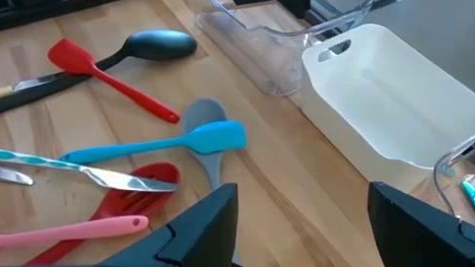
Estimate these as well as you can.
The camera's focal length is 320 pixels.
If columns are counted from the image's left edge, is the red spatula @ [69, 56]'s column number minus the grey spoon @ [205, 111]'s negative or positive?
Negative

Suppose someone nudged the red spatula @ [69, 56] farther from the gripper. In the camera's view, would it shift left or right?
Left

